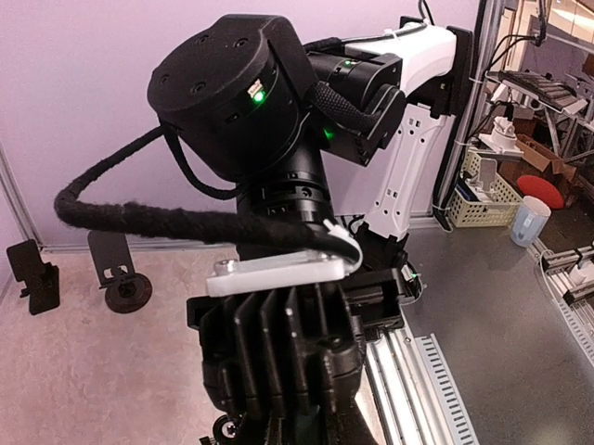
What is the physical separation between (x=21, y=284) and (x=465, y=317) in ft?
2.938

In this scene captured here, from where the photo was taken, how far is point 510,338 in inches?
19.49

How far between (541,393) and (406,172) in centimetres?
45.3

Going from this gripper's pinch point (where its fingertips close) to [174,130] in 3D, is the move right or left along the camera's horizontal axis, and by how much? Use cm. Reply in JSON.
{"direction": "left", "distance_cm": 5.7}

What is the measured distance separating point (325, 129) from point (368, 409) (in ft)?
1.306

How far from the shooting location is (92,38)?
0.423 m

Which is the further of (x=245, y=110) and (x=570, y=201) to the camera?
(x=570, y=201)

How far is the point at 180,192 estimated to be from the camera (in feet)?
2.124

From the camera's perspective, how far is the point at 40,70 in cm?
42.9

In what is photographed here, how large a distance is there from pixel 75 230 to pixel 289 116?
73.5 cm

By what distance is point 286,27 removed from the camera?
0.429 ft

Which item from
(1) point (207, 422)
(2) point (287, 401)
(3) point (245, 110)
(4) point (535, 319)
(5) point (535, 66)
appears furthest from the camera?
(5) point (535, 66)

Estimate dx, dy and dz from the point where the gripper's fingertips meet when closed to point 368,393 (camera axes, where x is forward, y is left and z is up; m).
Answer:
(0.335, -0.101, -0.198)

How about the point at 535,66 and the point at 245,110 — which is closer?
the point at 245,110

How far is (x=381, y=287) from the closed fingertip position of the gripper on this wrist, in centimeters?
6.1

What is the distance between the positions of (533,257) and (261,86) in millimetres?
826

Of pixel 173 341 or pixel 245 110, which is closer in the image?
pixel 245 110

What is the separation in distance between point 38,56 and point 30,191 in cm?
31.6

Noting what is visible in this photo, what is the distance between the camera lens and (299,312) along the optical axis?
0.072 meters

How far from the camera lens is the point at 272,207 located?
167mm

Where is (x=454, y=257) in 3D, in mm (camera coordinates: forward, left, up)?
(664, -344, -75)

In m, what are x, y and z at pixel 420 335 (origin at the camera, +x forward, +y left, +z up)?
(0.510, -0.209, -0.190)

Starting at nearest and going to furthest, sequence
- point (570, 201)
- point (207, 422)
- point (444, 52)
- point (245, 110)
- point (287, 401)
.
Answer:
point (287, 401) < point (245, 110) < point (444, 52) < point (207, 422) < point (570, 201)

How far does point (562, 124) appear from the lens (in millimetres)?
2669

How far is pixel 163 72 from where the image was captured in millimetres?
128

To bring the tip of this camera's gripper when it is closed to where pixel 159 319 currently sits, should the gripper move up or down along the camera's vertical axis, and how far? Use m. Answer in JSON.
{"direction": "down", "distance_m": 0.112}

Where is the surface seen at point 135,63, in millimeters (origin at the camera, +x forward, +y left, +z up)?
(470, 280, 275)
